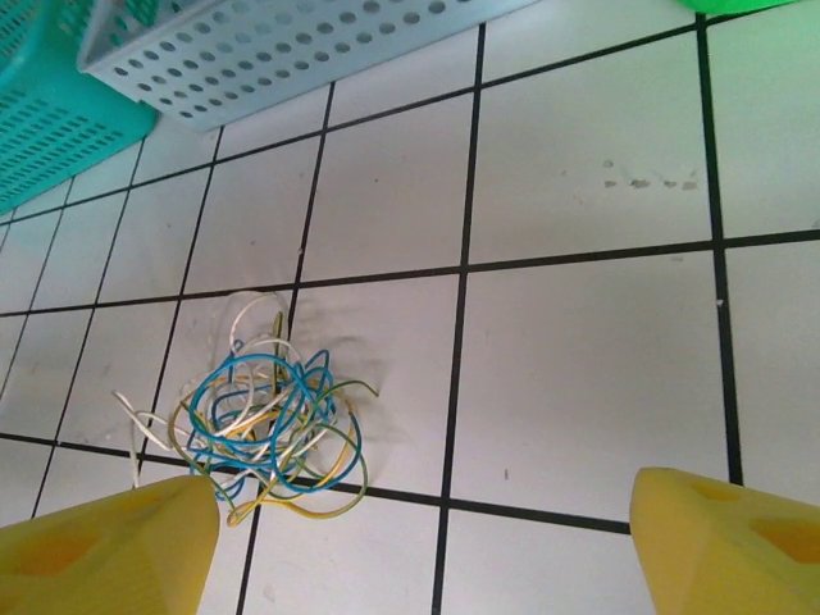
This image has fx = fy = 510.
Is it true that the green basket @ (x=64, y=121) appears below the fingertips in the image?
No.
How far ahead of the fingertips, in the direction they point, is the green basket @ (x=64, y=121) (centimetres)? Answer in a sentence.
I'd say 32.8 centimeters.
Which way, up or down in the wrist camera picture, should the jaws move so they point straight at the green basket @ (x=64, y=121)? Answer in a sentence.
It's up.
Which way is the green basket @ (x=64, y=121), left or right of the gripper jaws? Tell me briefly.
Left.
